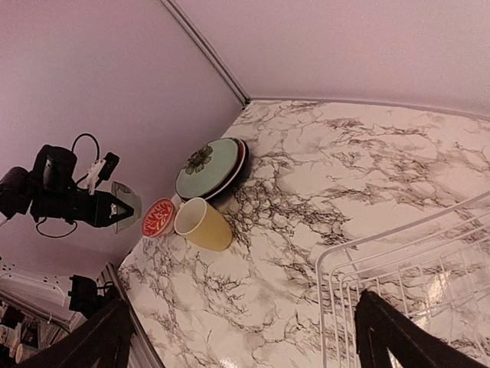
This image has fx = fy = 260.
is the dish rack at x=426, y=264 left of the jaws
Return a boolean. false
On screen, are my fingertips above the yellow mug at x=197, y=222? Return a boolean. False.
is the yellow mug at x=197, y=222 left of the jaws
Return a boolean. true
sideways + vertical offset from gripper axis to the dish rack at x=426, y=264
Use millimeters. It's 257 mm right and 140 mm down in the gripper's frame.
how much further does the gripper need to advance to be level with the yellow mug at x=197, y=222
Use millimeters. 358 mm forward.
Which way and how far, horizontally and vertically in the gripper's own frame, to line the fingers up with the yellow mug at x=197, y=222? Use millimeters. Shift 78 mm left and 204 mm down.
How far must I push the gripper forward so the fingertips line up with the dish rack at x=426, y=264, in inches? Around 5.7 in to go.
